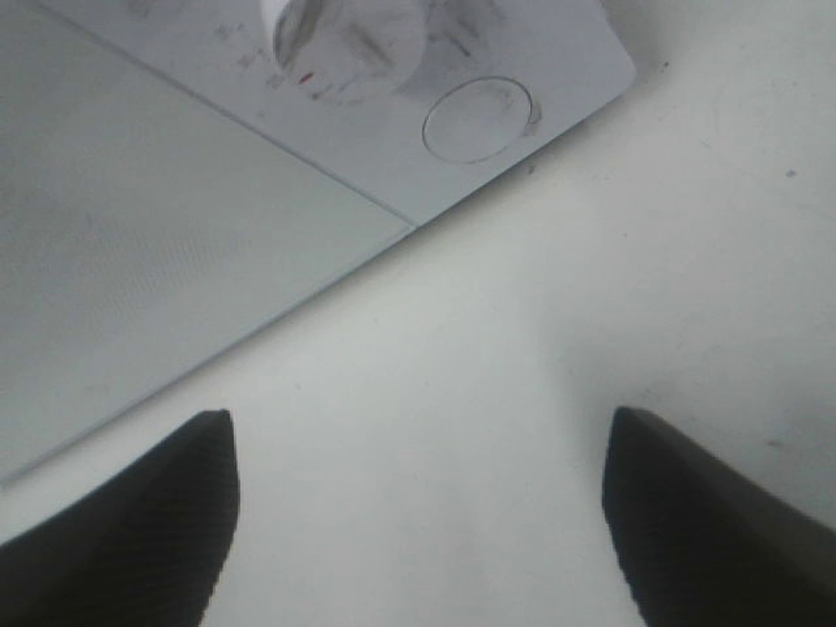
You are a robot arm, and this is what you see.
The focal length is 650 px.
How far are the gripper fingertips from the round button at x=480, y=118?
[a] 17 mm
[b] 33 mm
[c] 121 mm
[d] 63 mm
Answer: c
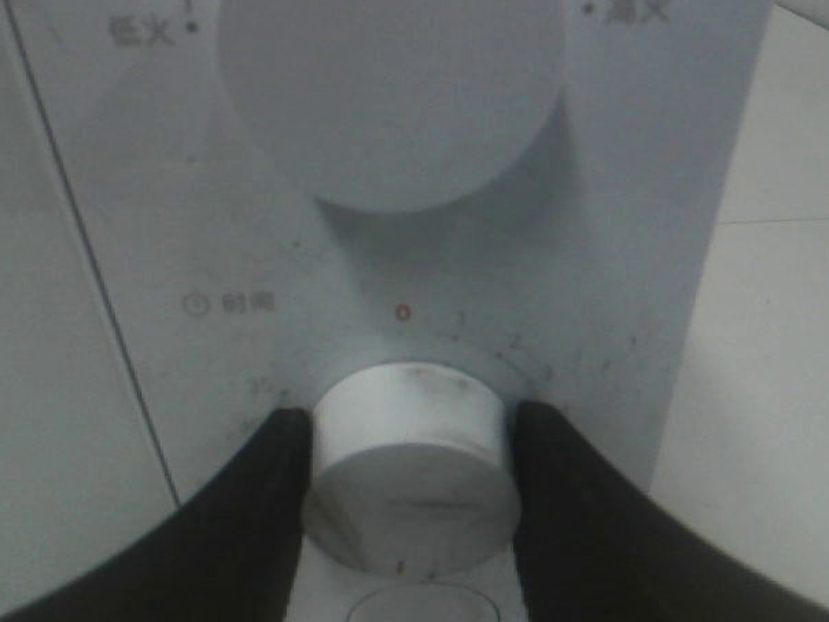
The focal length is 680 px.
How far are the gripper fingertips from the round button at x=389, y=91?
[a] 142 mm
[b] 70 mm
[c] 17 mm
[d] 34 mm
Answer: b
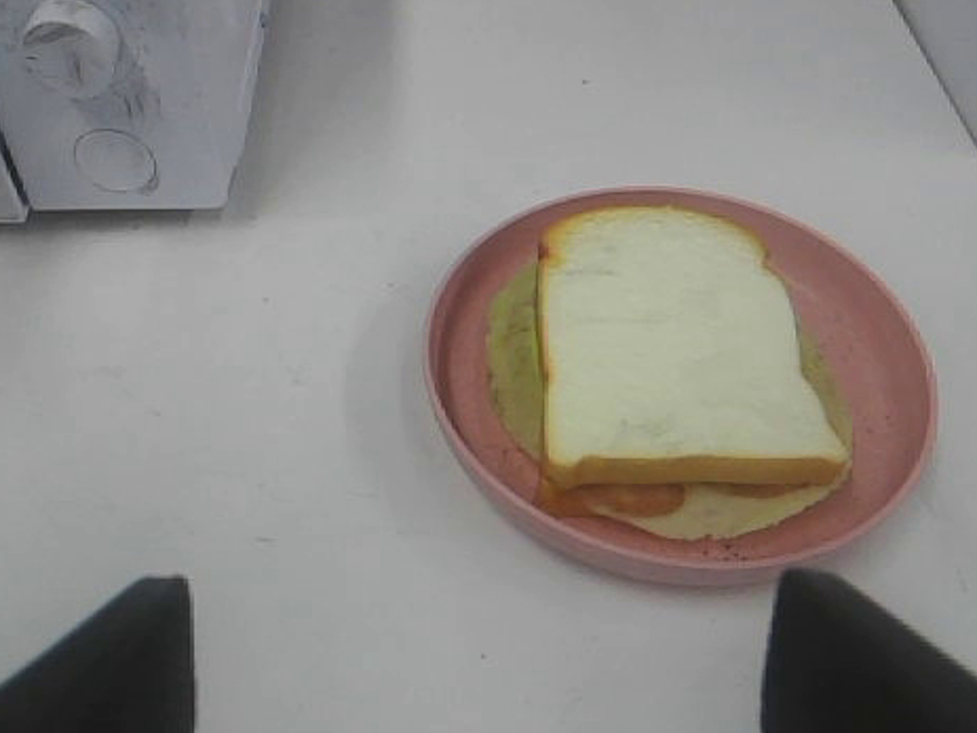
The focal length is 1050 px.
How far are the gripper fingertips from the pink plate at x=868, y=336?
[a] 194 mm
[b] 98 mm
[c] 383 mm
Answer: c
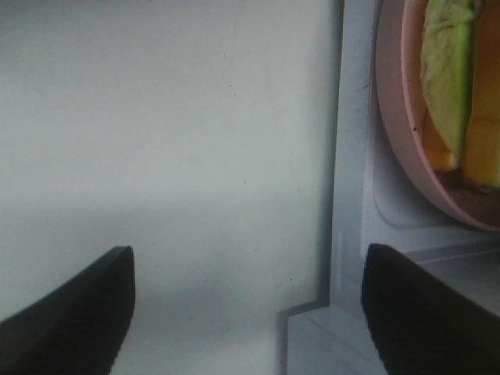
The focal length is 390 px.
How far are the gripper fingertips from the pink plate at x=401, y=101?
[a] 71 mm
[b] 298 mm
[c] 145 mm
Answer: c
